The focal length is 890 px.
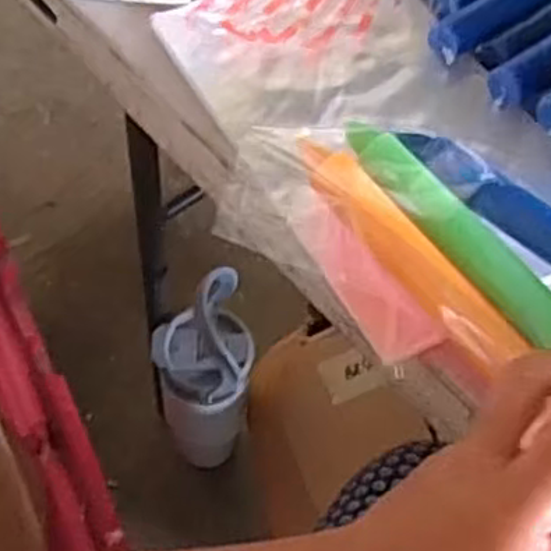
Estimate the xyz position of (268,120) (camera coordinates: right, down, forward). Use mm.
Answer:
(-4, -86, 491)

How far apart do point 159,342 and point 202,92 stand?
48.9cm

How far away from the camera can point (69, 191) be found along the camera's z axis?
1.342 metres

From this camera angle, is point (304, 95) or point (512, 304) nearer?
point (512, 304)

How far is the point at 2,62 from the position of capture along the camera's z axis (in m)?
1.502

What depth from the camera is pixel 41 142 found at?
4.713 feet

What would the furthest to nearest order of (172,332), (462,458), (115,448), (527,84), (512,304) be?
(115,448) > (172,332) > (527,84) > (512,304) > (462,458)

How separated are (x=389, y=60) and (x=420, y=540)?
0.946 feet

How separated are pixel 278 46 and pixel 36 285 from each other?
0.899 metres

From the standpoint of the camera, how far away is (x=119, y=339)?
123.8cm

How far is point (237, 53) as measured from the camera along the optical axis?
52.3cm

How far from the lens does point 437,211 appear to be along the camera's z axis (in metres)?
0.408

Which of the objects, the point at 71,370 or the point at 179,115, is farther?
the point at 71,370

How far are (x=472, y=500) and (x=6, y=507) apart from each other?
0.518 metres

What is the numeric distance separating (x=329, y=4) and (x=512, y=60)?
4.39 inches

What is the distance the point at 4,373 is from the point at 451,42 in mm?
709

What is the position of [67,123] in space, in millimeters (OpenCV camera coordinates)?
(-345, -252, 1448)

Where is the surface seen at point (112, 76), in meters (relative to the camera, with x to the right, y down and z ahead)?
(-0.102, -0.125, 0.544)

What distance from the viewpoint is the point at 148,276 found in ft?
2.908

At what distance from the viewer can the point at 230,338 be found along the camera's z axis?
0.942 m

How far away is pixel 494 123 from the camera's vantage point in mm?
497

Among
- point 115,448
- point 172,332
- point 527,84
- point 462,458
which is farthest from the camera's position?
point 115,448
